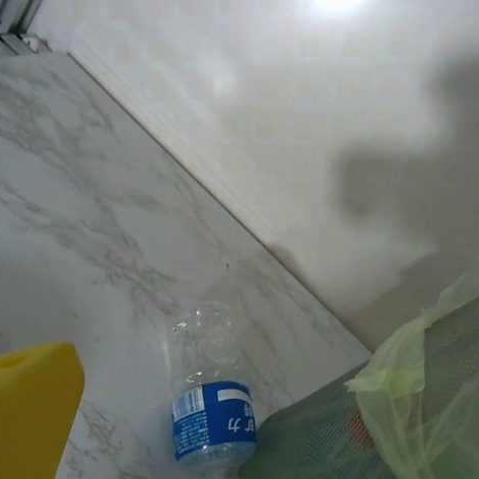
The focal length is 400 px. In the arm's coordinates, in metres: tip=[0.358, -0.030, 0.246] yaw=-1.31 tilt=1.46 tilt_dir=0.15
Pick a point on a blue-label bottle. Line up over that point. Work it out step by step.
Blue-label bottle: pixel (212, 406)
Where the gripper would land: left of the image
Error right in the image: about 0.101 m
Error up in the image: about 0.097 m
Image right, in the arm's axes = (cos(yaw), sin(yaw)) = (cos(-1.31), sin(-1.31)) = (0.258, -0.966)
Image up, in the arm's axes = (-sin(yaw), cos(yaw)) = (0.966, 0.258)
Move = error right * image right + error up * image up = 0.101 * (0.258, -0.966) + 0.097 * (0.966, 0.258) = (0.120, -0.073) m
Target = tip + move = (0.358, -0.030) + (0.120, -0.073) = (0.478, -0.103) m
Length of the move = sqrt(0.120^2 + (-0.073)^2) = 0.140 m
Lined up already (within 0.02 m)? 0.140 >= 0.02, so no
